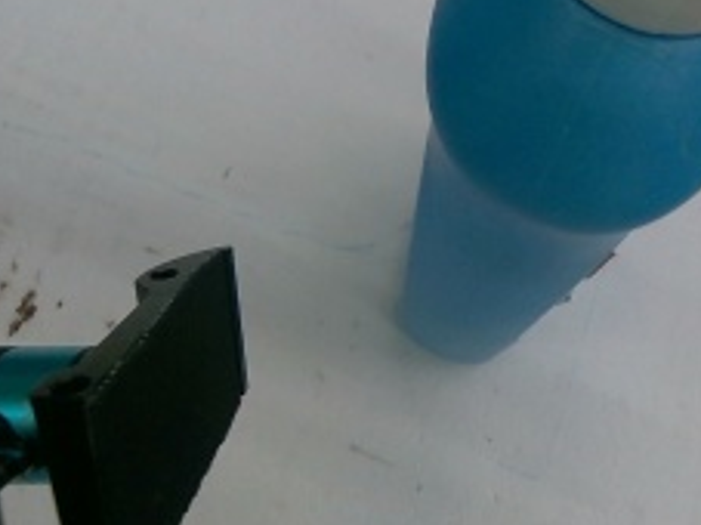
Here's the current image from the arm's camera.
How far does the camera sit from the blue bottle located at [585, 134]?
1) 1.8 cm
2) 8.7 cm
3) 4.0 cm
-> 2
Estimate depth: the spot at [236, 375].
1) 7.5 cm
2) 11.2 cm
3) 3.4 cm
4) 5.0 cm
-> 2
From the camera, how far is the spot at [477, 152]?
1) 9.4 cm
2) 16.7 cm
-> 1
Between the spot at [75, 32] and the spot at [554, 63], what's closest to the camera?
1) the spot at [75, 32]
2) the spot at [554, 63]
-> 2
